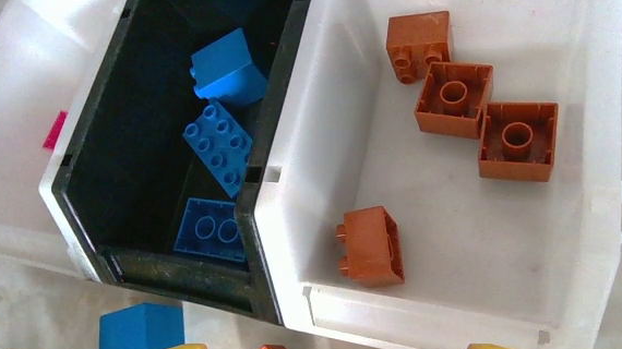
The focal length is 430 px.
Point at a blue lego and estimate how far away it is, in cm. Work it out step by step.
Pixel: (224, 71)
Edges: (210, 44), (240, 106)
Apparent span = √((240 - 210)² + (106 - 44)²) = 69 px
Physical span ≈ 4.2 cm
Depth = focal length · physical span / apparent span = 430 · 4.2 / 69 = 26.2 cm
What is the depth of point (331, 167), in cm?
20.1
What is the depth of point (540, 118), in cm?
19.8
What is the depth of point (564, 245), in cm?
15.3
